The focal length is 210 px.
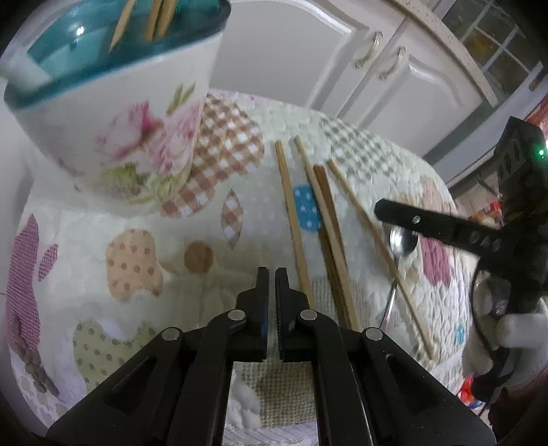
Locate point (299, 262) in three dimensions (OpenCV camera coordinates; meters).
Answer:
(0.021, 0.027, 0.151)

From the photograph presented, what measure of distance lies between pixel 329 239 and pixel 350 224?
0.118 ft

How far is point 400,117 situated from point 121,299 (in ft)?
2.267

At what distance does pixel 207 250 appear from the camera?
5.33 inches

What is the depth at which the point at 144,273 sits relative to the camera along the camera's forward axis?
0.117 metres

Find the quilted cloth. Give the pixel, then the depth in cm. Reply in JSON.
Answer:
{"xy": [144, 219], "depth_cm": 13.0}

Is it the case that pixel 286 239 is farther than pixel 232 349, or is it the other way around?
pixel 286 239

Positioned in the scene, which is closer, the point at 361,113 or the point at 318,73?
the point at 318,73

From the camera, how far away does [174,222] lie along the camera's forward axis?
0.447ft

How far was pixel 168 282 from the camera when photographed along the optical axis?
0.394ft

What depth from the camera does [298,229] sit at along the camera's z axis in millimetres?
161

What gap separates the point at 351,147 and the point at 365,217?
90mm

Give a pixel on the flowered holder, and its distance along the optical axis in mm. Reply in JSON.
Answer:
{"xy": [113, 113], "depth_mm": 49}

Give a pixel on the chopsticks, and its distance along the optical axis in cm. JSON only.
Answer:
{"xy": [294, 219], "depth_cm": 16.3}

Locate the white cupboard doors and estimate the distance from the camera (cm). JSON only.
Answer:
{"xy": [393, 69], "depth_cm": 31.8}

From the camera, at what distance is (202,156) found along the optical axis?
6.42 inches

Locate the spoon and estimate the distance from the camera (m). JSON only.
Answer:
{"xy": [400, 242], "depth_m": 0.179}

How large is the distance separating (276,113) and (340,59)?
28.1cm

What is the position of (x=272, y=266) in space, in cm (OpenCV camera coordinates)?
(0.1, 2.9, 14.4)

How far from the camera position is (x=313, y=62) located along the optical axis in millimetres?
334

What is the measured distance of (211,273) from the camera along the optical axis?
0.428ft

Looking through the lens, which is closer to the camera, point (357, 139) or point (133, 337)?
point (133, 337)
